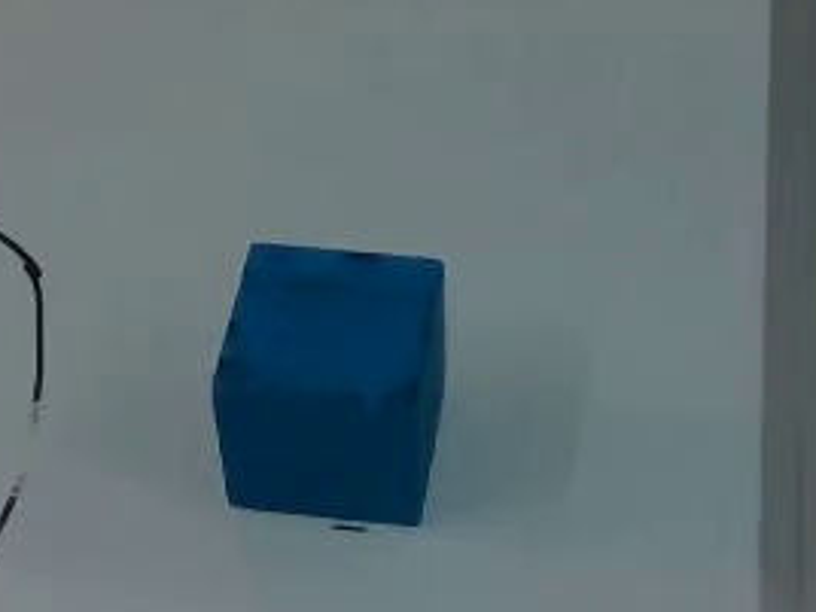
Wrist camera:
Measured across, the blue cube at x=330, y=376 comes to 5.8cm.
